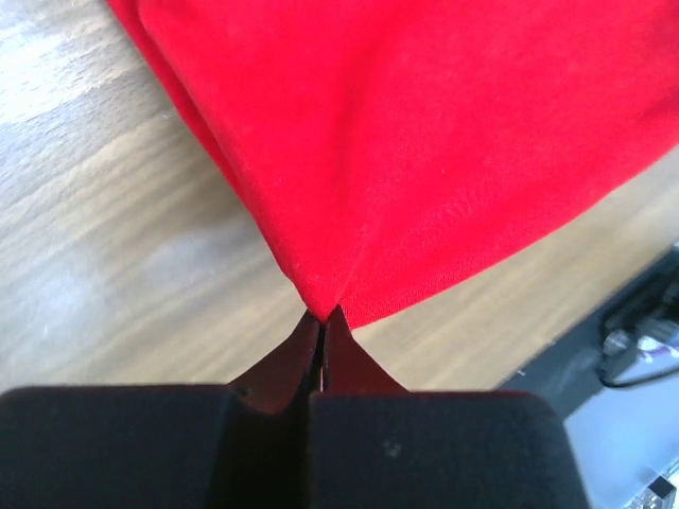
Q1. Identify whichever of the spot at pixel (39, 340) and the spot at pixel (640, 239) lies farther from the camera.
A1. The spot at pixel (640, 239).

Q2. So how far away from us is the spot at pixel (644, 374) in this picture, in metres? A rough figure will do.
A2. About 0.49 m.

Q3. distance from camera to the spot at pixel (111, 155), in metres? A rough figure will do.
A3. About 0.16 m.

